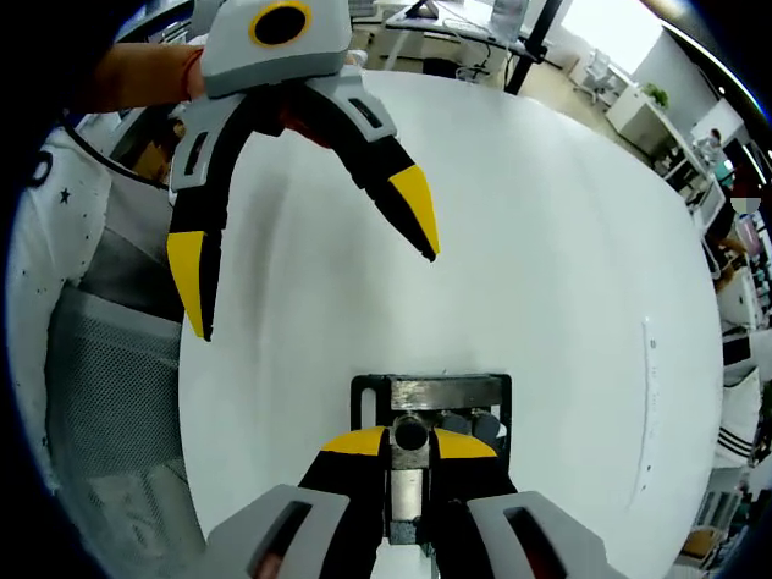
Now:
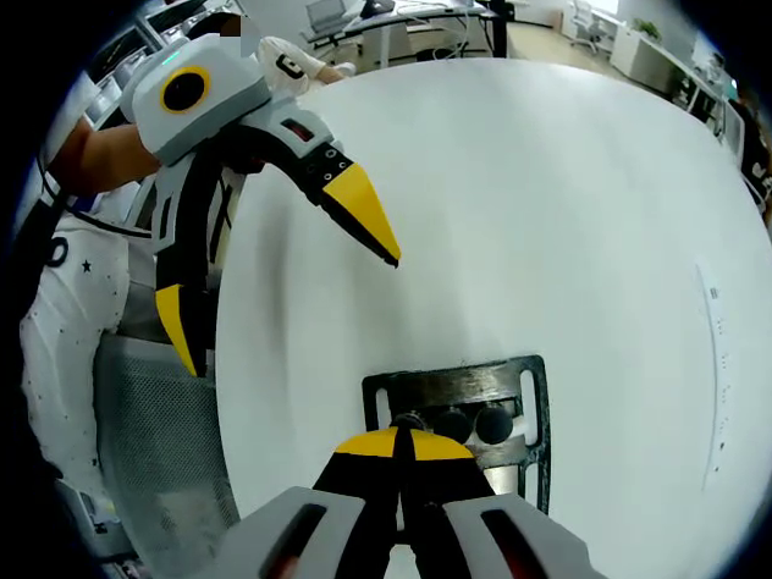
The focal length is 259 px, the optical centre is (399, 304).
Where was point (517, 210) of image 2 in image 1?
[507, 243]
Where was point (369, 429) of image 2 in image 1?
[353, 428]
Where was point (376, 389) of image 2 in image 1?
[363, 389]
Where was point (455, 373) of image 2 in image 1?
[451, 381]
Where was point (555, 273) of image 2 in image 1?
[530, 304]
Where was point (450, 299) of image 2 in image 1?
[440, 312]
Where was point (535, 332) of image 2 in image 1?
[508, 353]
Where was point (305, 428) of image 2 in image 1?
[281, 421]
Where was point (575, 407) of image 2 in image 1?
[533, 419]
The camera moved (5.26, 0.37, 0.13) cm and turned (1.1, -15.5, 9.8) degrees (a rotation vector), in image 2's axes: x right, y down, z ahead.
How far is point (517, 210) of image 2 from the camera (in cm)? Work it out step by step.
Same point in image 1: (507, 243)
Lens distortion: too large to triangulate
Estimated depth ≈ 20.6 cm
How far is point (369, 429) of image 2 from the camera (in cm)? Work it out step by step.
Same point in image 1: (353, 428)
Lens distortion: too large to triangulate
Estimated depth ≈ 18.0 cm
